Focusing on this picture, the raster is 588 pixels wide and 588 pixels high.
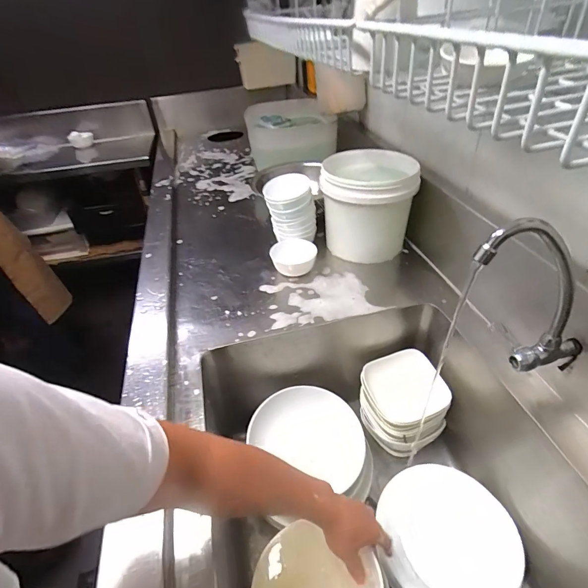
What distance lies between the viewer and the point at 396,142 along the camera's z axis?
45.24 inches

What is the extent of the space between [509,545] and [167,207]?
3.809 ft

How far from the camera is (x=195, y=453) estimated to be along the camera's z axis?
1.212ft

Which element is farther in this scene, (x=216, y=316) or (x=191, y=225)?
(x=191, y=225)

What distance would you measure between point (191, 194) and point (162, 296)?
57.2cm

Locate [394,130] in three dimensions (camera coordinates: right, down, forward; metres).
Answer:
(0.307, -0.500, 1.114)

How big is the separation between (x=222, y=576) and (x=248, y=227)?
33.16 inches

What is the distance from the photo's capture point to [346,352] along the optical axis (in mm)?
795

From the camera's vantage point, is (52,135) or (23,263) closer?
(23,263)

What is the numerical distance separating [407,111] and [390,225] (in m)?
0.423

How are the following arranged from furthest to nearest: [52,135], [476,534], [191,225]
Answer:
[52,135], [191,225], [476,534]

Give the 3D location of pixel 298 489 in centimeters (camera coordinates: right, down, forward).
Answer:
(0.5, 24.3, 45.4)

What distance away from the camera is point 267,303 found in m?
0.786

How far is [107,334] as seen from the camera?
2.008 m

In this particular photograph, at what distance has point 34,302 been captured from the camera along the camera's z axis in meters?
1.455

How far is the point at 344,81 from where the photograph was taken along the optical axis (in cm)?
100.8

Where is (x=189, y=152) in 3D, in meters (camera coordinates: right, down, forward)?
(-0.470, -0.635, 1.632)

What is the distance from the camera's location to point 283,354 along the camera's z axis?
2.408 ft

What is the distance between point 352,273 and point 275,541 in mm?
529

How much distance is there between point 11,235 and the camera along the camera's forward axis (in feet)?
4.463

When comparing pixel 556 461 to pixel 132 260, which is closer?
pixel 556 461

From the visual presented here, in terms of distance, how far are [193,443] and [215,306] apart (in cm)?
43.9

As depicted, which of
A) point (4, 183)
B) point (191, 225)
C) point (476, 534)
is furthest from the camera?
point (4, 183)
